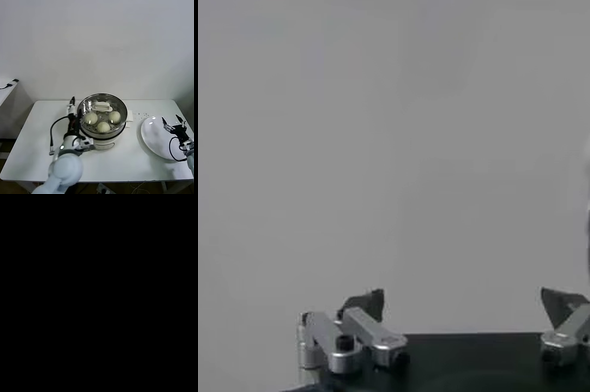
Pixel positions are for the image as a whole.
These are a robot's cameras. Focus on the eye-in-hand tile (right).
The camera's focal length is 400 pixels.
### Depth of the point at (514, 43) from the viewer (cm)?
The point at (514, 43) sits about 53 centimetres away.

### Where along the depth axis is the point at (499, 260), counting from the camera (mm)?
The point at (499, 260) sits about 566 millimetres away.

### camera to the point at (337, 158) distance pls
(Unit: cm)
It's roughly 59 centimetres from the lens.

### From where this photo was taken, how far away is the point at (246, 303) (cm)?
About 63 centimetres from the camera.

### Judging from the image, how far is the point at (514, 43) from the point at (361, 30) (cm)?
Somewhere around 22 centimetres.

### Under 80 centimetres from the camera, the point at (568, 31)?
Yes.

